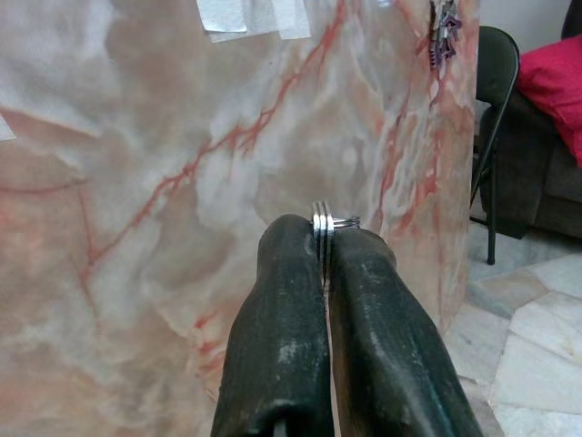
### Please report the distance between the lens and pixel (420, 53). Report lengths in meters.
That's 0.434 m.

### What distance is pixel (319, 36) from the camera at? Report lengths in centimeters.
The depth is 29.8 cm.

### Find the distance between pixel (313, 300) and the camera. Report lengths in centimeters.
Its depth is about 6.5 cm.

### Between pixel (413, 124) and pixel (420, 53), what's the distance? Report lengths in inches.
My estimate is 3.2 in.

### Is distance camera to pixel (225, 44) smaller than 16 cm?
Nope

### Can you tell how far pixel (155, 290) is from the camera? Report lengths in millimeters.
That's 234 mm.

